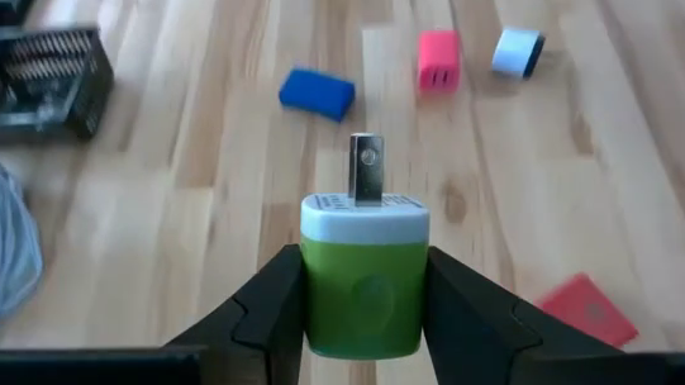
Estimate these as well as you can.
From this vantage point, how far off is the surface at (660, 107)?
The estimated depth of the surface at (660, 107) from the camera is 13.4 inches.
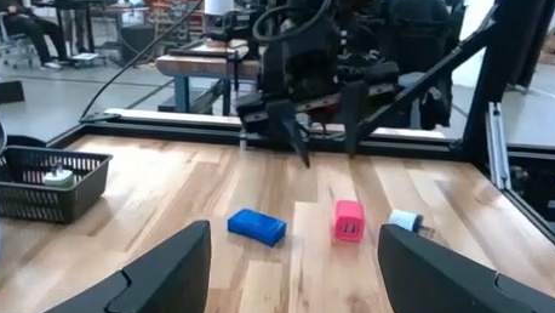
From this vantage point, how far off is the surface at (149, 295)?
The estimated depth of the surface at (149, 295) from the camera is 2.5 inches.
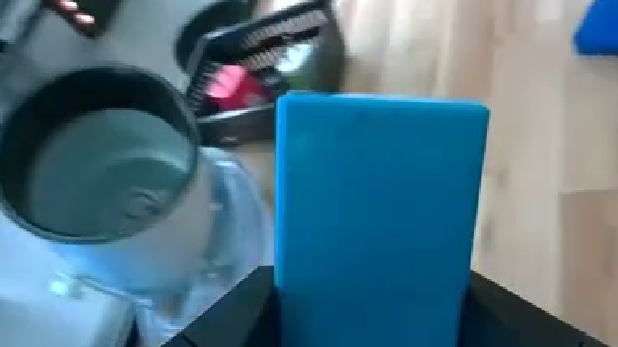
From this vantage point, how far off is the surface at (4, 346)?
The estimated depth of the surface at (4, 346) from the camera is 83.1 inches.
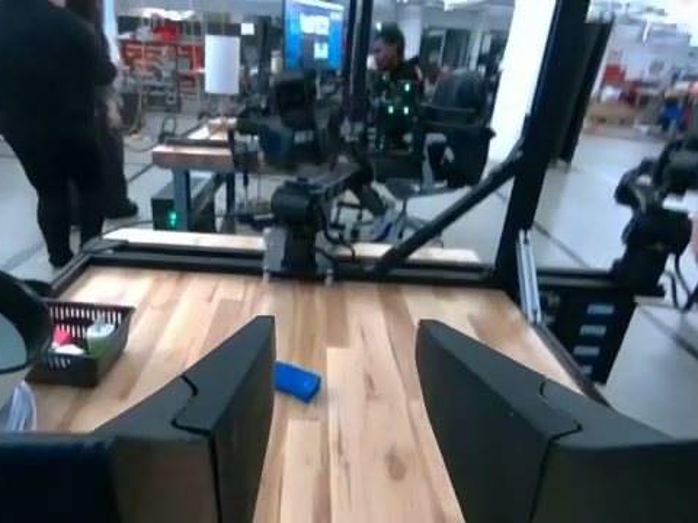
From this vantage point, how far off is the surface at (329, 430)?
The estimated depth of the surface at (329, 430) from the camera is 19.4 inches.
